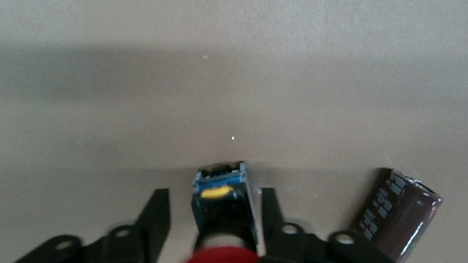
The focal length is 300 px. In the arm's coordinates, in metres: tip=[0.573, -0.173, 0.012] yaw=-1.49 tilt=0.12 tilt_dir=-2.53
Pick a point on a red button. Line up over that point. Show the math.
Red button: pixel (220, 262)
Spot straight below the gripper: (215, 204)
Gap right in the image ~ 0.003 m
Gap up in the image ~ 0.009 m, ignoring height (the point only appears below the landing spot because of the viewpoint)
Image right, in the arm's axes = (cos(yaw), sin(yaw)) = (cos(-1.49), sin(-1.49)) = (0.081, -0.997)
Image up, in the arm's axes = (-sin(yaw), cos(yaw)) = (0.997, 0.081)
Move = gap right * image right + gap up * image up = 0.003 * (0.081, -0.997) + 0.009 * (0.997, 0.081) = (0.009, -0.002) m
Target = tip + move = (0.573, -0.173) + (0.009, -0.002) = (0.582, -0.175) m
Length of the move = sqrt(0.009**2 + (-0.002)**2) = 0.009 m
Already lined up (within 0.02 m)? 0.009 < 0.02, so yes
